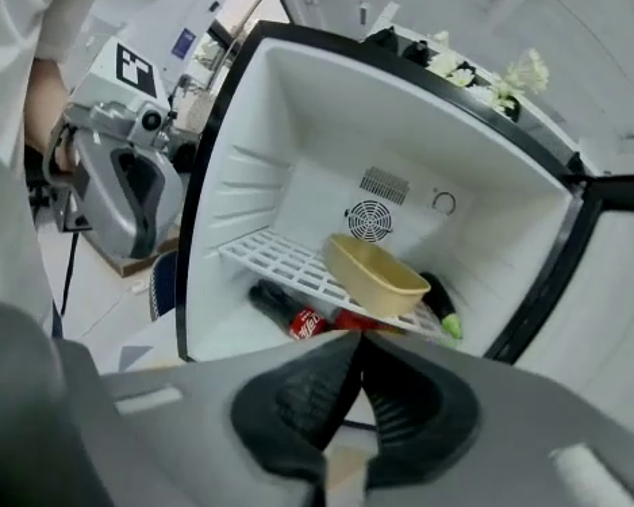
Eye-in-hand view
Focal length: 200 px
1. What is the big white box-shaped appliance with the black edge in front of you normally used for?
Keeping food and drinks cold
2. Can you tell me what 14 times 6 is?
14 times 6 is 84.
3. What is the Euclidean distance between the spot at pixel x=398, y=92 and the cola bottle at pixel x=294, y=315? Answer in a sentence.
As the crow flies, the spot at pixel x=398, y=92 to the cola bottle at pixel x=294, y=315 is 371 mm.
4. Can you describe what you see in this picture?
An open mini fridge holds a yellow container on a white shelf, a cola bottle and a dark item with a green end, with a black-fingered gripper in the foreground and another handheld gripper device at the left.
